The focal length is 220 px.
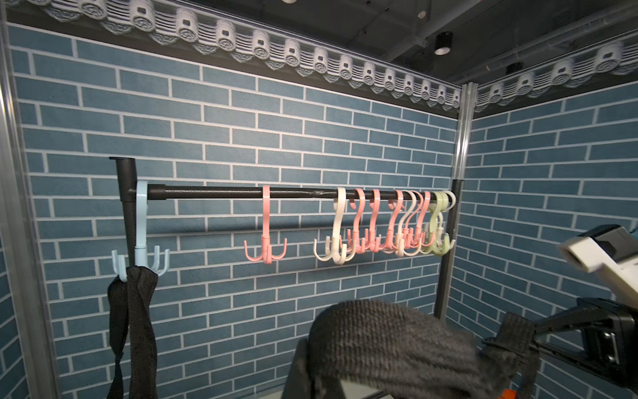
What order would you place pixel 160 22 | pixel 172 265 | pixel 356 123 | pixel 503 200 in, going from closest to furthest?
pixel 160 22, pixel 172 265, pixel 356 123, pixel 503 200

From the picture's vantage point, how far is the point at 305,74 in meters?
0.591

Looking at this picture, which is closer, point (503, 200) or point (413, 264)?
point (503, 200)

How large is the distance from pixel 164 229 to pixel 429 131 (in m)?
0.877

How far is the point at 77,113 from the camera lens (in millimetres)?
436

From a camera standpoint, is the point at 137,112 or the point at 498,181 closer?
the point at 137,112

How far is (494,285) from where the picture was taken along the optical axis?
2.516 feet

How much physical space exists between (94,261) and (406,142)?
0.894 m

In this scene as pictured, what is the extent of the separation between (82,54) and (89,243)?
0.342 m

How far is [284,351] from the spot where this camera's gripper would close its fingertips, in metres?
0.700

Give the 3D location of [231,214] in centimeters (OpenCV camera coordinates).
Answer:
(-20.9, 0.4, 58.2)

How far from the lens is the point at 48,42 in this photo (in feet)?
1.333

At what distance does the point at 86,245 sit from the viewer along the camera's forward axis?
1.490ft

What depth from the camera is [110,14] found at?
421mm

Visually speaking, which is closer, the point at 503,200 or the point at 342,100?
the point at 342,100

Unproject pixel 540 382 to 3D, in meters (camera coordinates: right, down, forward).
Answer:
(0.682, 0.466, 0.659)

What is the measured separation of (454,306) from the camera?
0.889 meters

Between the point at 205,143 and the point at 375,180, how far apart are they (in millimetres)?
510

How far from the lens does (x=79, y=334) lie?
18.31 inches

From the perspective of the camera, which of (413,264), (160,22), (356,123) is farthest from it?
(413,264)

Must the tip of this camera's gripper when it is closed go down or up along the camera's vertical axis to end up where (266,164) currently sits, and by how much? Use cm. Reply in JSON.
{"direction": "up", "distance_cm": 17.1}

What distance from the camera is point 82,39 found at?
424 mm

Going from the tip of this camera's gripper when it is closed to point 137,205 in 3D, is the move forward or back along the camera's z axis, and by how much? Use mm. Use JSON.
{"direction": "forward", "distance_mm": 178}

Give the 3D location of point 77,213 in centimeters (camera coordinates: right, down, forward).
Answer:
(-46.3, -0.2, 44.0)

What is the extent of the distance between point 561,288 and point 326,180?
2.324 ft

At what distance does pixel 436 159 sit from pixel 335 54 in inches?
20.24

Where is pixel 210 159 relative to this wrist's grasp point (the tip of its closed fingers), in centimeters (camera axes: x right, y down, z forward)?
(-24.6, -17.3, 44.5)
